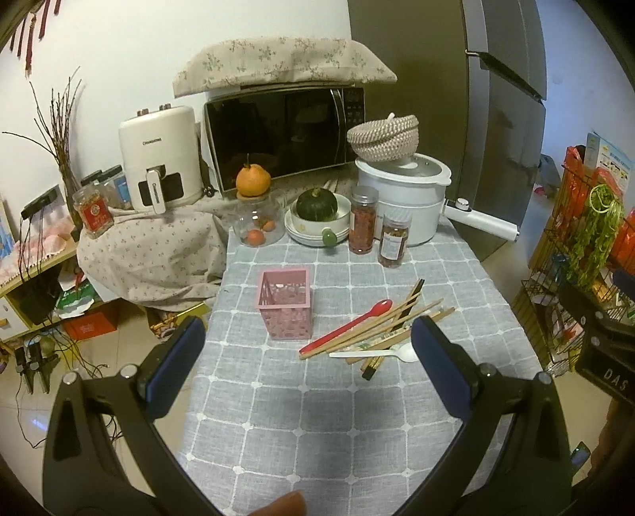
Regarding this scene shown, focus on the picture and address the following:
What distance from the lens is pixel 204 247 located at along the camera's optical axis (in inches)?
25.27

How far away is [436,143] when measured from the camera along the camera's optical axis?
0.62 m

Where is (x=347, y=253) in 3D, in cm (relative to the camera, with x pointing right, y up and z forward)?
(9.1, -0.8, 54.7)

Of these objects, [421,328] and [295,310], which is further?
[295,310]

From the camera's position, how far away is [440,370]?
75 mm

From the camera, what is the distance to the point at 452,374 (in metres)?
0.07

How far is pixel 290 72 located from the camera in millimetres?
473

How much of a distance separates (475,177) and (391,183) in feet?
1.03

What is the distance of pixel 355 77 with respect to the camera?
20.81 inches

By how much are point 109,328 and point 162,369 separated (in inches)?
40.29

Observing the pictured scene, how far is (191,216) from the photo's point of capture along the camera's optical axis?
599 mm

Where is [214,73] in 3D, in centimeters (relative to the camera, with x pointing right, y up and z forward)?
(-19.8, 37.6, 39.3)

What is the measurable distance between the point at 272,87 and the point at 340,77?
18.3cm

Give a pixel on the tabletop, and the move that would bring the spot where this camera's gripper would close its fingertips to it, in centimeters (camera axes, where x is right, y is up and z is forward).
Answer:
[318, 429], offset (1.5, -20.0, 12.5)

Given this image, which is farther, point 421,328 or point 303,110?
point 303,110

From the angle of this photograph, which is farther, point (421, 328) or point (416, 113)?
point (416, 113)

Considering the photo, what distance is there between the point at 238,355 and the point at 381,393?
22.9cm

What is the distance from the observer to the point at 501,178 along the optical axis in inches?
23.54

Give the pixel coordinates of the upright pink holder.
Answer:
[284, 304]
